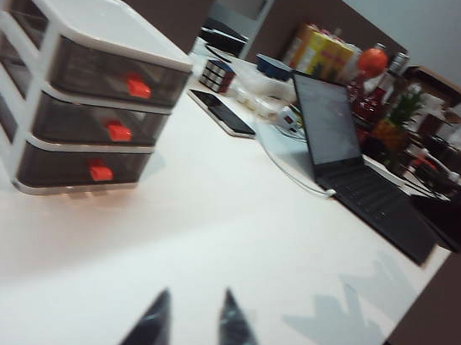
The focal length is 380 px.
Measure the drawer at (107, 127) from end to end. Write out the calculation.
Actual size ≈ 12.2 cm
Endpoints: (36, 115), (158, 136)
Size in pixels = sqrt((158 - 36)^2 + (136 - 115)^2) = 124 px
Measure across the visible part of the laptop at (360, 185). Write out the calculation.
Actual size ≈ 36.7 cm
Endpoints: (294, 75), (399, 249)
Size in pixels = sqrt((399 - 294)^2 + (249 - 75)^2) = 203 px
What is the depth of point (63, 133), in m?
0.34
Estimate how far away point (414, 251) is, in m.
0.64
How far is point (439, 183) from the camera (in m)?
1.17
